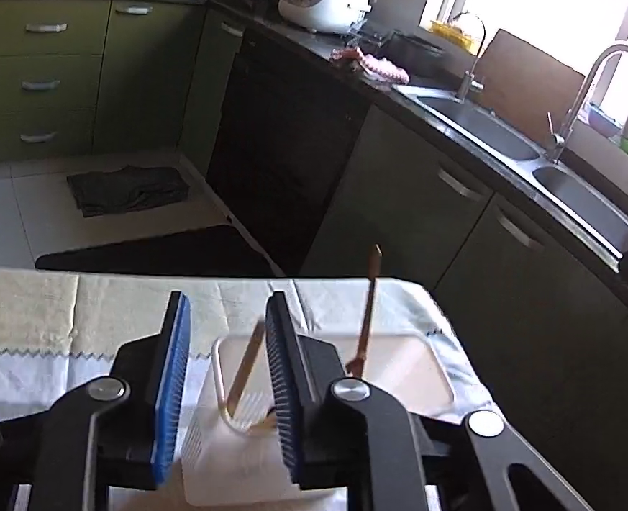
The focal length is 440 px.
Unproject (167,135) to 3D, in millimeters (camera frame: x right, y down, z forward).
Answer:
(-624, -515, 1786)

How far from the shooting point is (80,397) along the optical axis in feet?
0.237

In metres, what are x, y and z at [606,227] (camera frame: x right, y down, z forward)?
(0.812, -0.045, 1.024)

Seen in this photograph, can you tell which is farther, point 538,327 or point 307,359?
point 538,327

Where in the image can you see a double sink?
(511, 152)

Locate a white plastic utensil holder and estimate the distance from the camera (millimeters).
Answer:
(223, 454), 215 millimeters

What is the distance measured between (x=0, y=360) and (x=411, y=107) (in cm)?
97.7

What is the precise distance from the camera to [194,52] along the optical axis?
1565 millimetres

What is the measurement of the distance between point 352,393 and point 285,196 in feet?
4.385

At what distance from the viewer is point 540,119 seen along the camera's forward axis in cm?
118.4

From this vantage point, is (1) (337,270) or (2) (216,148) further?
(2) (216,148)

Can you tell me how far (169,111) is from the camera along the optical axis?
169.9cm

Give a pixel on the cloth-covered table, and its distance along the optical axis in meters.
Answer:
(29,324), 0.337 meters

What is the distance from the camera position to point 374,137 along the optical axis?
108.9 cm

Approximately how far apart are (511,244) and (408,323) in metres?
0.476

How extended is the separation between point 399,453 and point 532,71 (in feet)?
4.796

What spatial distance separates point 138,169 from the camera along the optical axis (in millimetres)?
1725

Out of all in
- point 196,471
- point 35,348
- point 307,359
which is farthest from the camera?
point 35,348

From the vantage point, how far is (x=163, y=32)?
55.91 inches

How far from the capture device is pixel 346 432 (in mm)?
79
